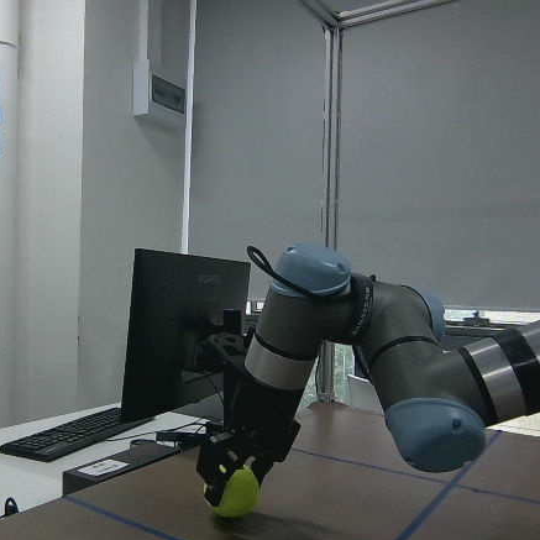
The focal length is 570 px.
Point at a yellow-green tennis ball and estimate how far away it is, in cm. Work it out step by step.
Location: (242, 488)
Endpoints: (224, 517), (254, 475)
Size in the image = sqrt((254 - 224)^2 + (517 - 475)^2) = 52 px
Physical size ≈ 6.0 cm
Depth = focal length * physical size / size in the image = 570 * 6.0 / 52 = 65.8 cm
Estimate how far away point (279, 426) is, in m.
0.643
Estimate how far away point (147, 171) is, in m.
2.746
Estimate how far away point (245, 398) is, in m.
0.629
